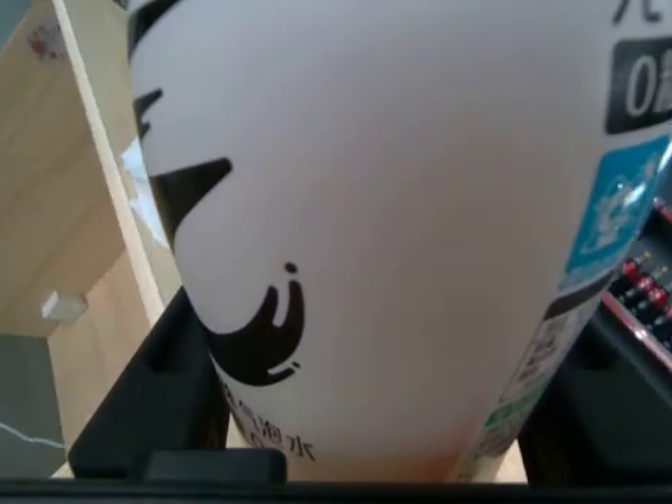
Prompt: depth from camera for the spot at (154, 444)
Measure in inches. A rough figure will do.
Response: Around 3 in

Prompt: How much further from the camera does the spot at (112, 79) appear to be than the spot at (177, 395), in inches? A rough figure will do.
Response: Around 18 in

Prompt: Report the depth value at the spot at (115, 445). Measure in inches. A rough figure will do.
Response: Around 3 in

Prompt: distance from camera to the spot at (125, 445), in inches? A rough figure will do.
Response: Around 3 in

Prompt: How far is the spot at (153, 408) from me, looking through this camera, in inches? A rough figure will do.
Response: Around 3 in

Prompt: Is the spot at (91, 458) at less than 1.6 in from the camera? Write 1 for yes and 0 for no.
Response: 0

